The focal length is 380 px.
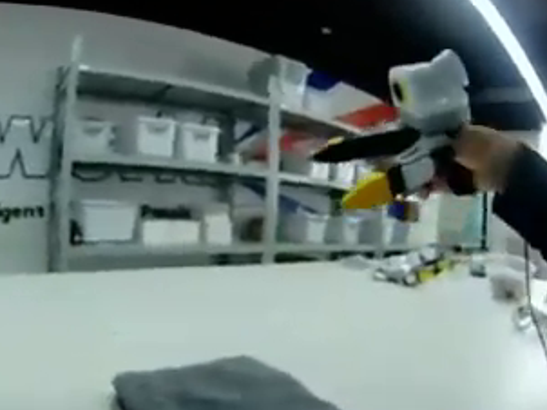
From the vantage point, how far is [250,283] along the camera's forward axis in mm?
1061

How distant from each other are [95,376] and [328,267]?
1226mm

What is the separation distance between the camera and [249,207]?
3.446 m

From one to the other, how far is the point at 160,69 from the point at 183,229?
4.478 ft

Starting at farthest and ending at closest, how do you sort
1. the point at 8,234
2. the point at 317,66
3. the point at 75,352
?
the point at 317,66 > the point at 8,234 > the point at 75,352

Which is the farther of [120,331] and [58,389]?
[120,331]

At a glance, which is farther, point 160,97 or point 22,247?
point 160,97

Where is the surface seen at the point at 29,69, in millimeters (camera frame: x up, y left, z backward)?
(1072, 1691, -2280)

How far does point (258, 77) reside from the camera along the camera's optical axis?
3.178 meters

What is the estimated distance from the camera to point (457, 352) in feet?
1.847

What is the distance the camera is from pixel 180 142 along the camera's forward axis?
241.7cm

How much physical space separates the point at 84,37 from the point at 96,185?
3.986ft

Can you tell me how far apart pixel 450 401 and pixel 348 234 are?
3.344 metres

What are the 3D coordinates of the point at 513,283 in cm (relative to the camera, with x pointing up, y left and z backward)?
(-20.7, -78.6, -104.0)

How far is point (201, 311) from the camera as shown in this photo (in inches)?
28.89

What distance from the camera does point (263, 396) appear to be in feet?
1.114

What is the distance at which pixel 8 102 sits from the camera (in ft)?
7.155

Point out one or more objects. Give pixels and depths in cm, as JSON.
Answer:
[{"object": "white table", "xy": [19, 358], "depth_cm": 38.2}]
